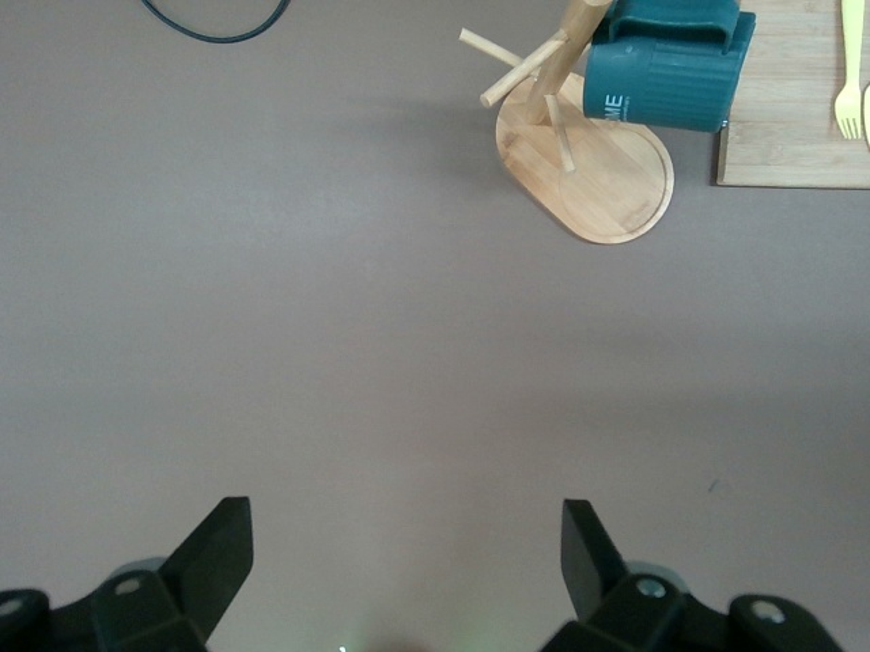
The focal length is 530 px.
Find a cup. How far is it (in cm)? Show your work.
Location: (666, 75)
Opposite edges: (591, 48), (739, 69)
Apparent size = sqrt((739 - 591)**2 + (69 - 48)**2) = 149 px
Real size ~ 9.5 cm
Depth = focal length * real size / apparent size = 530 * 9.5 / 149 = 33.8 cm
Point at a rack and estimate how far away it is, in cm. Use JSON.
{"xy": [597, 184], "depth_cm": 59.1}
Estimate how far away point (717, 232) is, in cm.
60.0
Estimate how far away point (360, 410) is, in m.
0.65
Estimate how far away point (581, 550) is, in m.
0.13
